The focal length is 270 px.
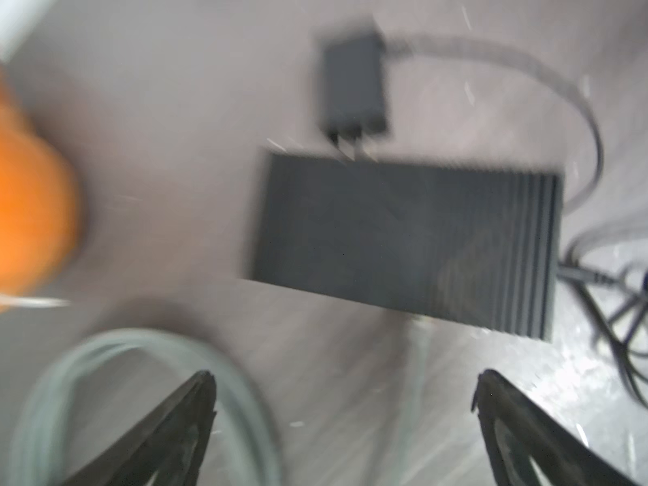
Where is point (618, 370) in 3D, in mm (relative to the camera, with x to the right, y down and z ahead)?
(132, 54, 114)

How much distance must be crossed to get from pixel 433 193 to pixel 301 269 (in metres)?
0.07

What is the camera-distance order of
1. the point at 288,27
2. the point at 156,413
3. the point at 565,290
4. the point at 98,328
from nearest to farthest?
1. the point at 156,413
2. the point at 565,290
3. the point at 288,27
4. the point at 98,328

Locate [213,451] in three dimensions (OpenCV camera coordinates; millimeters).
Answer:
(-66, 117, 174)

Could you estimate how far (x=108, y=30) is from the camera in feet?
0.79

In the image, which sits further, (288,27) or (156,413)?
(288,27)

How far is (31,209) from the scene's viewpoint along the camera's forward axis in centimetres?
16.8

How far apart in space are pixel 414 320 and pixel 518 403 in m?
0.07

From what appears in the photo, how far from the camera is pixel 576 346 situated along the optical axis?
0.394 ft

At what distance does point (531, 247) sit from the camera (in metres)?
0.11

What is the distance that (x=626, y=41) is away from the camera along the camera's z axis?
121mm

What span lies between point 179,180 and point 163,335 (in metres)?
0.10

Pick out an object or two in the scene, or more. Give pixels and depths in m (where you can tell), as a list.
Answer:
- black ribbed switch (403, 240): 0.123 m
- plug (355, 88): 0.138 m
- grey cable (145, 338)

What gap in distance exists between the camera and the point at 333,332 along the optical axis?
0.514 feet

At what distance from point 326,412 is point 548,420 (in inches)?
4.44

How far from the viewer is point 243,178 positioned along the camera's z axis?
0.603 feet

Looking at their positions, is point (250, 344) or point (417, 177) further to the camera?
point (250, 344)

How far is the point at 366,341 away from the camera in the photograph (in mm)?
151
